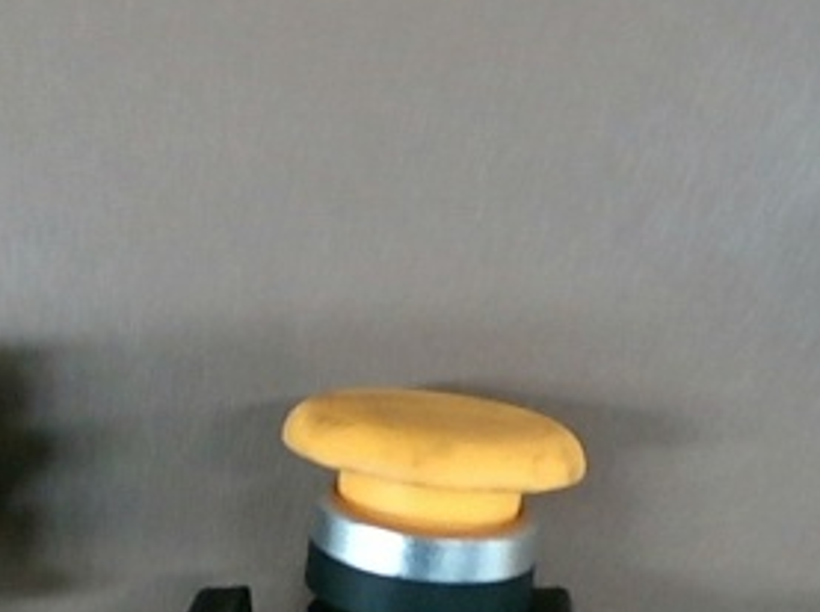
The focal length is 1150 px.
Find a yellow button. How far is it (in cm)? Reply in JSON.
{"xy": [433, 462], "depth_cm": 13.8}
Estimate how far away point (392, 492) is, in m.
0.140
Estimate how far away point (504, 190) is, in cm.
17.5
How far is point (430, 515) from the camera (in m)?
0.139
